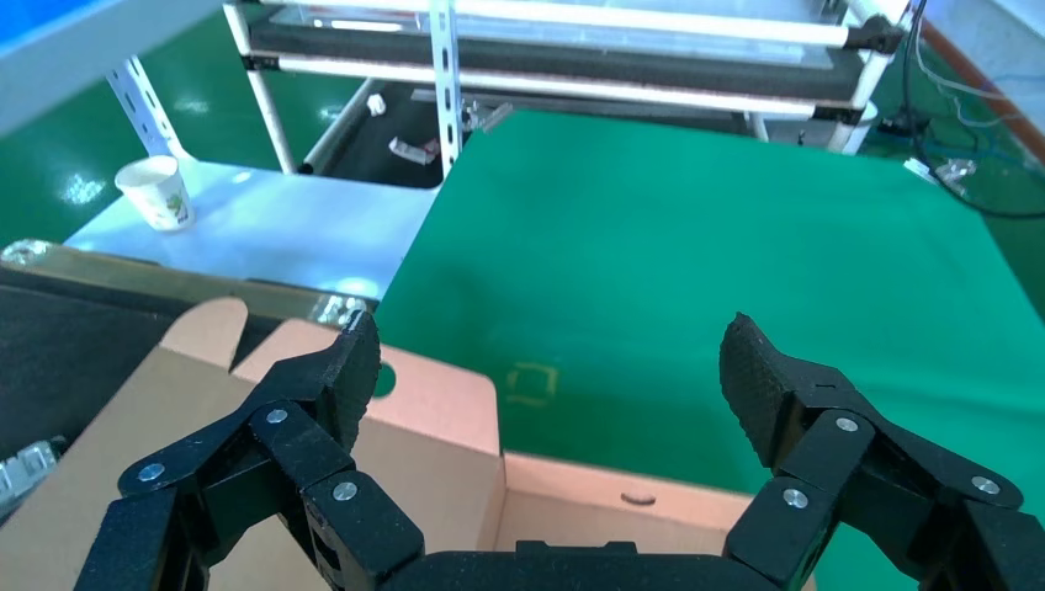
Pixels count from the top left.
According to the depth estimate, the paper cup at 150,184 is 0.68 m from the camera.
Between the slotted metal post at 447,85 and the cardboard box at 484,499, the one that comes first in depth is the cardboard box.
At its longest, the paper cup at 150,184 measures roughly 0.10 m.
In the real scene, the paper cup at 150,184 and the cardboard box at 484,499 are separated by 0.65 m, point to point.
